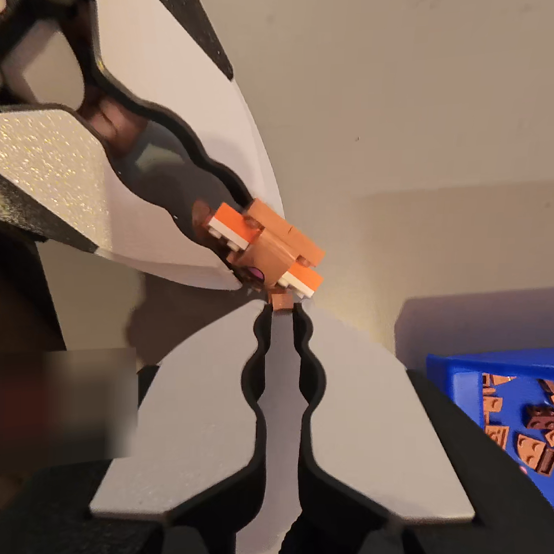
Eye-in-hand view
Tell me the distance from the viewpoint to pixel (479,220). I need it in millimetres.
About 215mm.
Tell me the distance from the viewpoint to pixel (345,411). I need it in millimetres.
About 80mm.
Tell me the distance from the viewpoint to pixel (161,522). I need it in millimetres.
About 58mm.
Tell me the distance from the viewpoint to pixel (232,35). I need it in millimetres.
About 218mm.
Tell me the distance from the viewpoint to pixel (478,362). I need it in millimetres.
About 144mm.
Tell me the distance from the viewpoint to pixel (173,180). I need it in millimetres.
About 215mm.
